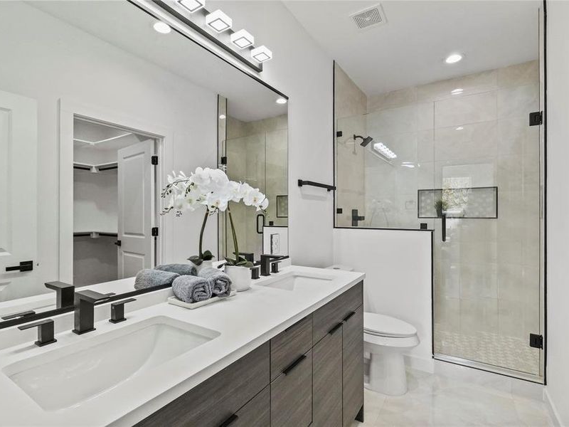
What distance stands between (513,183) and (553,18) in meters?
1.10

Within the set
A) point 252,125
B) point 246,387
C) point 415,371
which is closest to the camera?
point 246,387

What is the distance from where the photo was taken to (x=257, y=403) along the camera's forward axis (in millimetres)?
939

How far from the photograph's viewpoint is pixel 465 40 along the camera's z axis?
100.0 inches

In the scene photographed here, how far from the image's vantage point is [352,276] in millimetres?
1754

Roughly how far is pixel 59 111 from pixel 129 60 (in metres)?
0.33

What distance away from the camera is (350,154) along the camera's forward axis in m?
2.92

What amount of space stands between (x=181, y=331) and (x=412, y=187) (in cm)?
222

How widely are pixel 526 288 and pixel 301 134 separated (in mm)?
2117

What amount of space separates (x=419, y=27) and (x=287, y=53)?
104 centimetres

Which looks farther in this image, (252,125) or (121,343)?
(252,125)

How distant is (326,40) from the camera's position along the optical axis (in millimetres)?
2574

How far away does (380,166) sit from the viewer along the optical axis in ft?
9.28

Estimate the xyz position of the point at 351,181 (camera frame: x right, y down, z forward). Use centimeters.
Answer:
(61, -30, 293)

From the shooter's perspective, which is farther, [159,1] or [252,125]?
[252,125]

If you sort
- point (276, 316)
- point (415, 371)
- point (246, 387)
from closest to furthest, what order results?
point (246, 387) < point (276, 316) < point (415, 371)

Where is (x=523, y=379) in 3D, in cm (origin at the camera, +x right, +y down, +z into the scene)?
(163, 114, 220)

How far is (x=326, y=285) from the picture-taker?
160 centimetres

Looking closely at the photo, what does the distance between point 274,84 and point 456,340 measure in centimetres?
243

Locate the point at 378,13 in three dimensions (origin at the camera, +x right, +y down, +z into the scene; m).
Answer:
(0.65, -1.39, 2.24)

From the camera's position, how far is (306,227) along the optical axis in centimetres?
242

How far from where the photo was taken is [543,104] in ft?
6.90

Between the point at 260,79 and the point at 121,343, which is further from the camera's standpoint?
the point at 260,79
